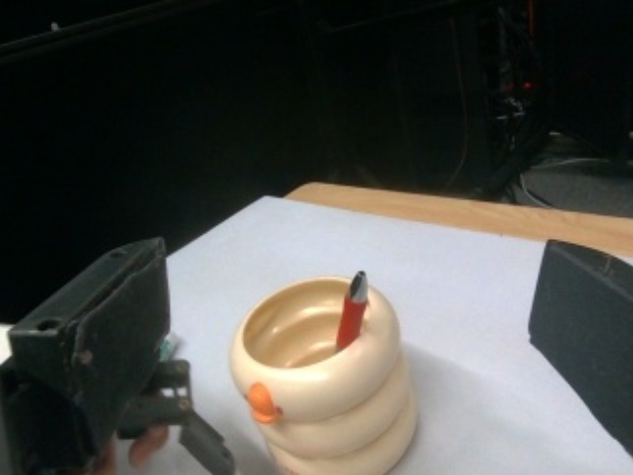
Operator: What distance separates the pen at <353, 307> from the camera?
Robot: Estimated at 21.3 cm.
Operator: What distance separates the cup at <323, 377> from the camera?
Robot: Estimated at 21.5 cm.
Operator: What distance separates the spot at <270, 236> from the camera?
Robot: Estimated at 58.7 cm.
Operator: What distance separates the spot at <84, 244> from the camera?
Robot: Estimated at 103.6 cm.
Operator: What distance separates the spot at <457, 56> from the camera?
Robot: Estimated at 135.6 cm.
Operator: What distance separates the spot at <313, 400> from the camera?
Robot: Estimated at 21.5 cm.
